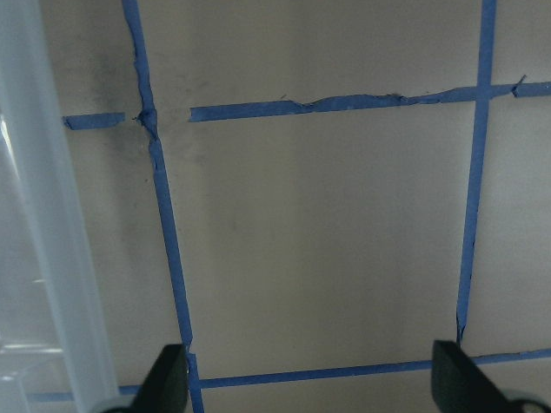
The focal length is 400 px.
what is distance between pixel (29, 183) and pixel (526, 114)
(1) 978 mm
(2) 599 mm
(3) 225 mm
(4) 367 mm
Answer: 4
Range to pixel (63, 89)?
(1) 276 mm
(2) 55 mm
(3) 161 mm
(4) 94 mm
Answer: 1
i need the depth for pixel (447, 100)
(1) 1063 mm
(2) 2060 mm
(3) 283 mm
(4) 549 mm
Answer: 3
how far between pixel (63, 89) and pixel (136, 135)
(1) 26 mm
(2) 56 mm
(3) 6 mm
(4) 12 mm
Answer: 2
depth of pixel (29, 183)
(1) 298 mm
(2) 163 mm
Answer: 1
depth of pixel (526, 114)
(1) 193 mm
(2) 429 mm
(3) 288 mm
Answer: 3
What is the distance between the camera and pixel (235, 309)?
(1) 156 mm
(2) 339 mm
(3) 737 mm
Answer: 2
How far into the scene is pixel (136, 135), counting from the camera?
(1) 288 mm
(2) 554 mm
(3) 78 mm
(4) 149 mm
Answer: 1
